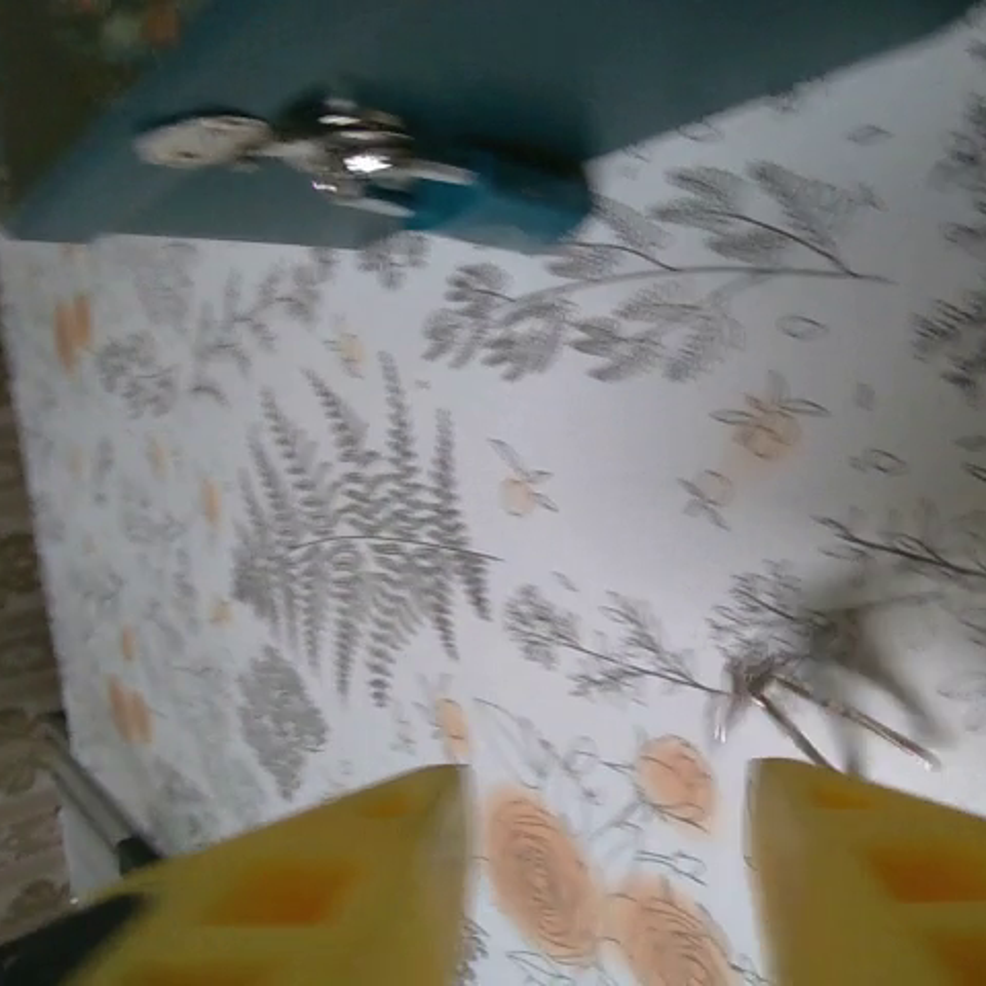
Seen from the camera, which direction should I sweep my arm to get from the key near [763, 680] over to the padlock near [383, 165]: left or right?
left
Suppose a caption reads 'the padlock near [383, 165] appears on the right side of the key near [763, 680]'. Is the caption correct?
no
